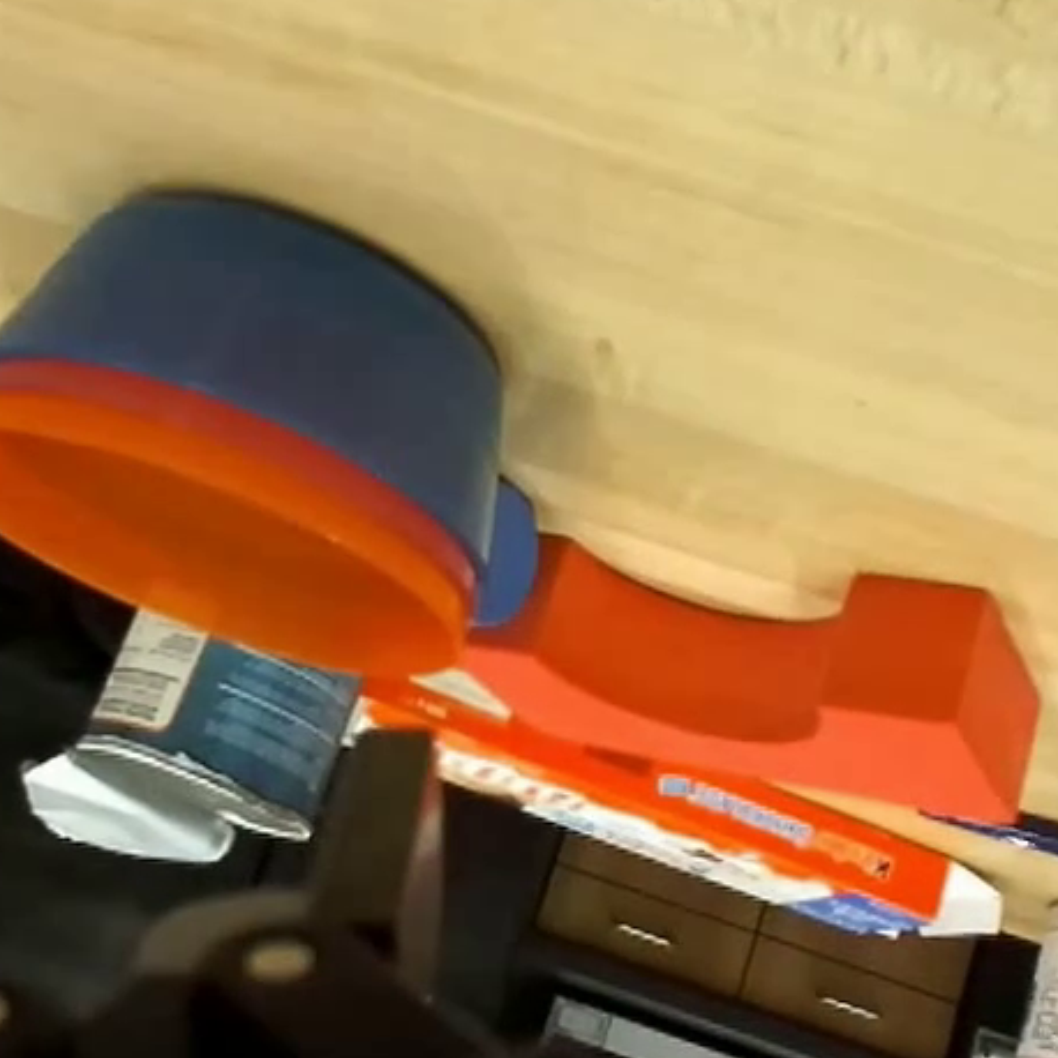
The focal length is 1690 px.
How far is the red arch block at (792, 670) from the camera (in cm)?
43.0
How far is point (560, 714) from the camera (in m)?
0.481
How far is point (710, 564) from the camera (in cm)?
42.1
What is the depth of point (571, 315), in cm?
32.3
